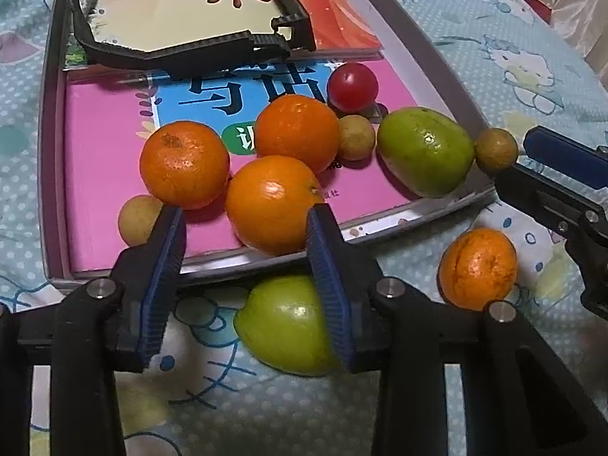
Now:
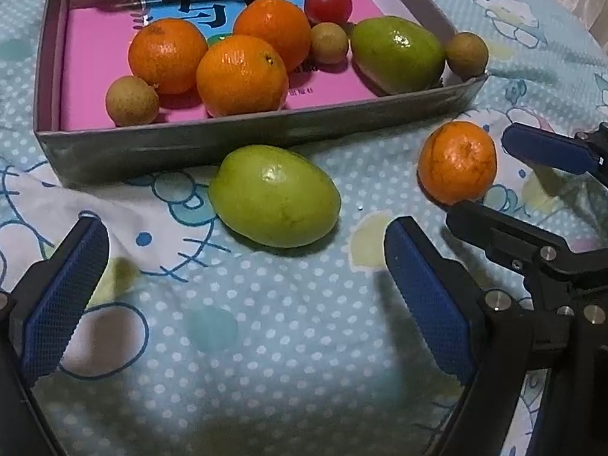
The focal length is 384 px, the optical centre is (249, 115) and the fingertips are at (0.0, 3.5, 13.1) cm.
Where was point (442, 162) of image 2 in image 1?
[465, 277]
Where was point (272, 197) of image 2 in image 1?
[304, 341]
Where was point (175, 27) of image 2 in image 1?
[193, 137]
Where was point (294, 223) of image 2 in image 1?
[323, 361]
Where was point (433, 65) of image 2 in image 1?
[463, 168]
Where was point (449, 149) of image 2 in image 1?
[473, 264]
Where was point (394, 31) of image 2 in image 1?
[427, 132]
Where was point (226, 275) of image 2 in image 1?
[254, 401]
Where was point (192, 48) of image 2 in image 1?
[213, 164]
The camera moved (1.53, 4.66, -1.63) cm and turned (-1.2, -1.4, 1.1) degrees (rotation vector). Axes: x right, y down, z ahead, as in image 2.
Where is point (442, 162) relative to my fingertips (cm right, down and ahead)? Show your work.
Match in image 1: (465, 277)
Lens distortion: too large to triangulate
Depth by eye ≈ 15.7 cm
Right of the camera ≈ 8.7 cm
Down from the camera ≈ 2.1 cm
Offset = (right, down, depth) − fingertips = (8.7, 2.1, 15.7) − (0.0, 3.5, 13.1) = (8.7, -1.4, 2.6) cm
Between the fingers? no
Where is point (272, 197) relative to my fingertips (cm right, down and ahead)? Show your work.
Match in image 1: (304, 341)
Lens distortion: too large to triangulate
Depth by eye ≈ 13.4 cm
Right of the camera = (x − centre x) × depth ÷ focal length = (272 − 249) × 13.4 ÷ 384 = 0.8 cm
Down from the camera = (y − centre y) × depth ÷ focal length = (197 − 115) × 13.4 ÷ 384 = 2.9 cm
Offset = (right, down, depth) − fingertips = (0.8, 2.9, 13.4) − (0.0, 3.5, 13.1) = (0.8, -0.6, 0.3) cm
Between the fingers? yes
